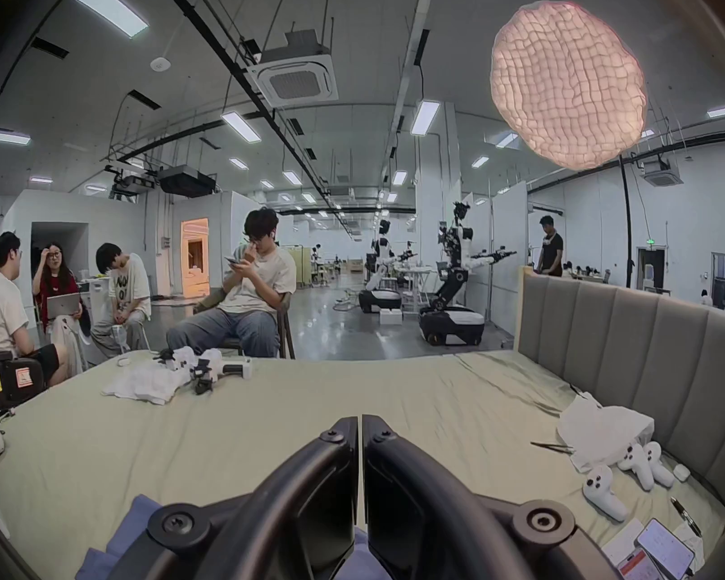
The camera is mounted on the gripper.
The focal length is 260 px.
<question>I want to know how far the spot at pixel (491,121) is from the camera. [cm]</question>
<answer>542.6 centimeters</answer>
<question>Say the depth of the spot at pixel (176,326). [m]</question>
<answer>1.073 meters</answer>
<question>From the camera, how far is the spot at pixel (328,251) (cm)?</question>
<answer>737.8 centimeters</answer>
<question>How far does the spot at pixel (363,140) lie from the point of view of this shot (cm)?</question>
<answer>643.6 centimeters</answer>
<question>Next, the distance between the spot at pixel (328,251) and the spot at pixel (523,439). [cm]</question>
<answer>721.0 centimeters</answer>
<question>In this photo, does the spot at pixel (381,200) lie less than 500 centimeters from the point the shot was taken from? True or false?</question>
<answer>False</answer>
